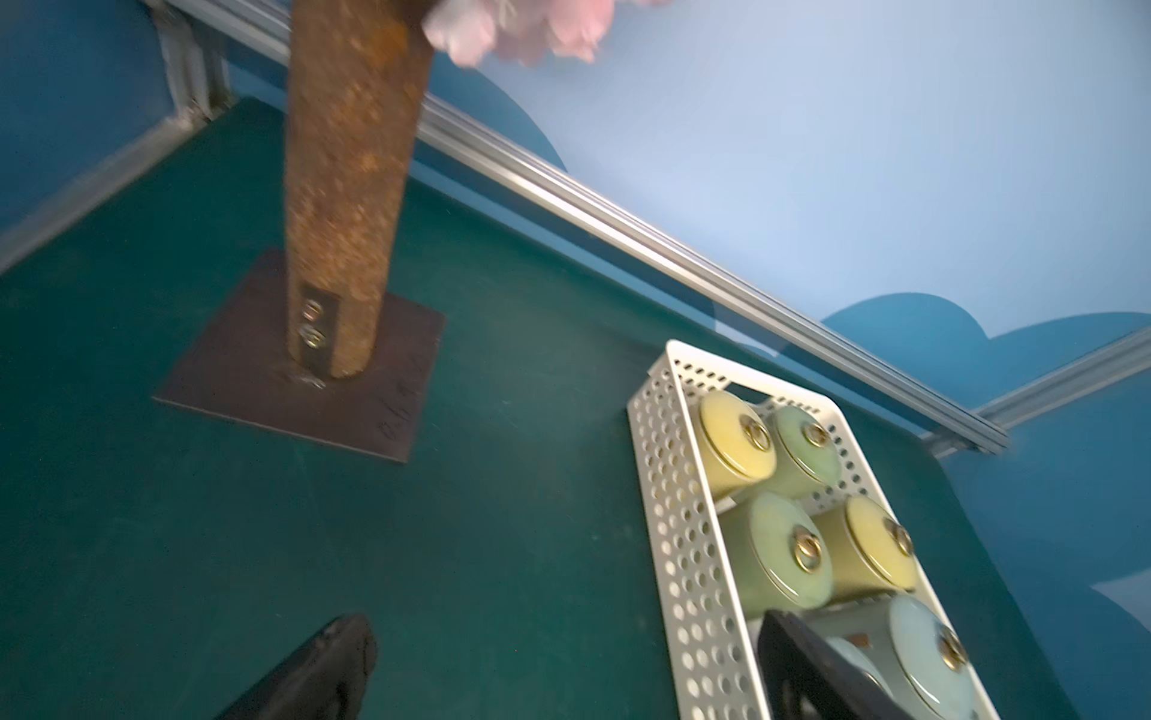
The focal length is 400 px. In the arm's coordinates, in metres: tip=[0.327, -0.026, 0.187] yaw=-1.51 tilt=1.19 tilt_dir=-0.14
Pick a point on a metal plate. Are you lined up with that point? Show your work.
Metal plate: at (234, 378)
Going straight down, the gripper lands at: (423, 683)
Offset right in the picture ~ -0.146 m
Offset up in the picture ~ 0.140 m
Picture right, in the arm's axes = (cos(yaw), sin(yaw)) = (cos(-1.51), sin(-1.51)) = (0.061, -0.998)
Picture up, in the arm's axes = (-sin(yaw), cos(yaw)) = (0.998, 0.061)
Move = offset right * picture right + offset up * picture up = -0.146 * (0.061, -0.998) + 0.140 * (0.998, 0.061) = (0.131, 0.154) m
Target = tip + move = (0.327, -0.026) + (0.131, 0.154) = (0.458, 0.128) m
Length of the move = sqrt(0.131**2 + 0.154**2) = 0.202 m
Lined up (within 0.02 m)? 0.202 >= 0.02, so no
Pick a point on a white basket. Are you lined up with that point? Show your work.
White basket: at (709, 638)
Going straight down, the gripper lands at: (423, 683)
Offset right in the picture ~ 0.168 m
Offset up in the picture ~ 0.025 m
Picture right, in the arm's axes = (cos(yaw), sin(yaw)) = (cos(-1.51), sin(-1.51)) = (0.061, -0.998)
Picture up, in the arm's axes = (-sin(yaw), cos(yaw)) = (0.998, 0.061)
Move = offset right * picture right + offset up * picture up = 0.168 * (0.061, -0.998) + 0.025 * (0.998, 0.061) = (0.035, -0.166) m
Target = tip + move = (0.327, -0.026) + (0.035, -0.166) = (0.362, -0.192) m
Length of the move = sqrt(0.035**2 + (-0.166)**2) = 0.170 m
Lined up (within 0.02 m)? 0.170 >= 0.02, so no
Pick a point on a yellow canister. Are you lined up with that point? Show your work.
Yellow canister: at (869, 541)
Going straight down, the gripper lands at: (423, 683)
Offset right in the picture ~ 0.320 m
Offset up in the picture ~ 0.093 m
Picture right, in the arm's axes = (cos(yaw), sin(yaw)) = (cos(-1.51), sin(-1.51)) = (0.061, -0.998)
Picture up, in the arm's axes = (-sin(yaw), cos(yaw)) = (0.998, 0.061)
Move = offset right * picture right + offset up * picture up = 0.320 * (0.061, -0.998) + 0.093 * (0.998, 0.061) = (0.112, -0.314) m
Target = tip + move = (0.327, -0.026) + (0.112, -0.314) = (0.439, -0.340) m
Length of the move = sqrt(0.112**2 + (-0.314)**2) = 0.333 m
Lined up (within 0.02 m)? 0.333 >= 0.02, so no
